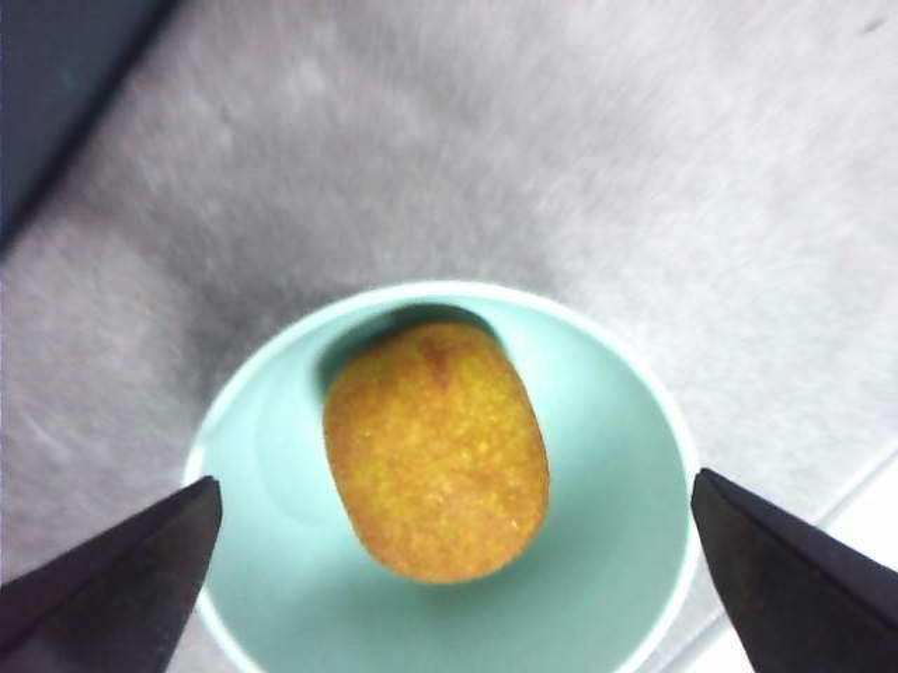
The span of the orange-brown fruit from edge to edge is 0.055 meters.
